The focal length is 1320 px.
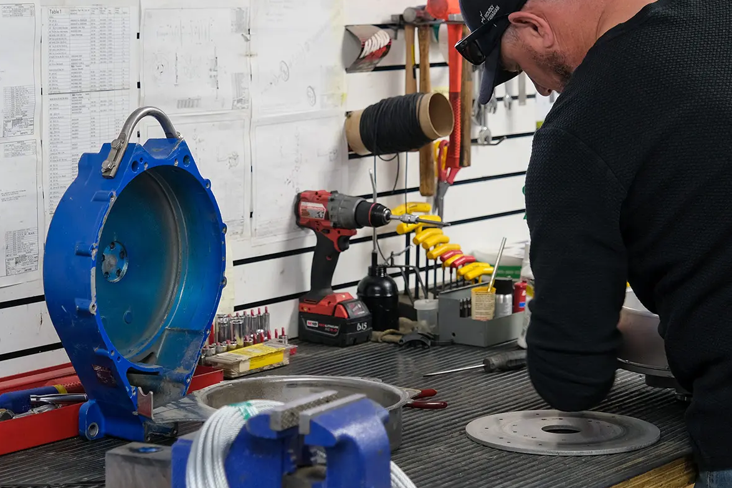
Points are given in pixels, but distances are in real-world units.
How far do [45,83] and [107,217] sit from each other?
36 cm

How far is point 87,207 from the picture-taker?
6.27ft

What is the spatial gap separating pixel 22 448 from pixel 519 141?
5.67 feet

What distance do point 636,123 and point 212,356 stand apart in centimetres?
98

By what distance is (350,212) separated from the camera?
104 inches

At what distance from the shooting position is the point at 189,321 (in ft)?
7.05

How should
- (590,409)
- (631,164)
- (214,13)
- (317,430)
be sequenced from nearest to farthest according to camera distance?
(317,430) < (631,164) < (590,409) < (214,13)

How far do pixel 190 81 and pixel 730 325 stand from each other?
48.1 inches

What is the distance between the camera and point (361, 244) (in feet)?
9.46

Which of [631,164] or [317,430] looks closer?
[317,430]

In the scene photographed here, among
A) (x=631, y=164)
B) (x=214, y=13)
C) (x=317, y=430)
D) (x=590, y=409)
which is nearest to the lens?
(x=317, y=430)

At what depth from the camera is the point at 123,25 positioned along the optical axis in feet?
7.77

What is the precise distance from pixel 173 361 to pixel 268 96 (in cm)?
75

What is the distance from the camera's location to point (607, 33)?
5.61 feet

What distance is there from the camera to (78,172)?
2.00 metres

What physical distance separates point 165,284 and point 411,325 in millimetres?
703

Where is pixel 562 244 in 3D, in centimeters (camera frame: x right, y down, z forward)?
(25, 0, 172)

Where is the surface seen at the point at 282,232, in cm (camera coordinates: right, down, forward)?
(-17, -2, 272)

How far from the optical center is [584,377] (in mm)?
1814

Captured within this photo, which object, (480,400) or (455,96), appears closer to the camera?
(480,400)

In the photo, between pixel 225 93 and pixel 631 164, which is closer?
pixel 631 164

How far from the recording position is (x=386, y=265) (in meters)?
2.81

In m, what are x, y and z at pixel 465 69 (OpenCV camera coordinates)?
(0.22, -0.39, 2.96)
